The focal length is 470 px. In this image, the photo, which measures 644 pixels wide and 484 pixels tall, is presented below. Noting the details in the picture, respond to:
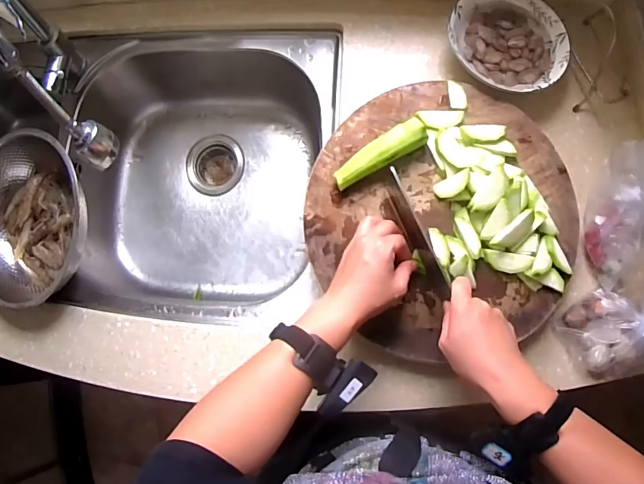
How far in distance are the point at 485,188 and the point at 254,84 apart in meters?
0.507

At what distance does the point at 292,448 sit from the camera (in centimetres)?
53.9

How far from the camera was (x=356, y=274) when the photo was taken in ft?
1.524

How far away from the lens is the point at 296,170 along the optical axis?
823 mm

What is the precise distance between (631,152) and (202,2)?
64.4 cm

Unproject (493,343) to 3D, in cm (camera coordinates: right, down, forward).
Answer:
(15.5, 10.1, 41.5)

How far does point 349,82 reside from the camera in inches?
25.02

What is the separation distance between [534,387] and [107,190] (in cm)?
76.6

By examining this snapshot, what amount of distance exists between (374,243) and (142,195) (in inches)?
21.13

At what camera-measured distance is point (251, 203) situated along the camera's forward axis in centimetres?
82.4

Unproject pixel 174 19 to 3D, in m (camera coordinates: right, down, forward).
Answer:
(-0.254, -0.330, 0.659)

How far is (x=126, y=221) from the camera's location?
0.823 metres

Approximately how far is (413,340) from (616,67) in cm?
49.6

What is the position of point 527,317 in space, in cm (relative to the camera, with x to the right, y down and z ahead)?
(23.5, 9.7, 50.9)

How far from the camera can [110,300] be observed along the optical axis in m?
0.647

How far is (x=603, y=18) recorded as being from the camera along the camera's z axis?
0.557 metres

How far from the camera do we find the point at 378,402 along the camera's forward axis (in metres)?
0.549
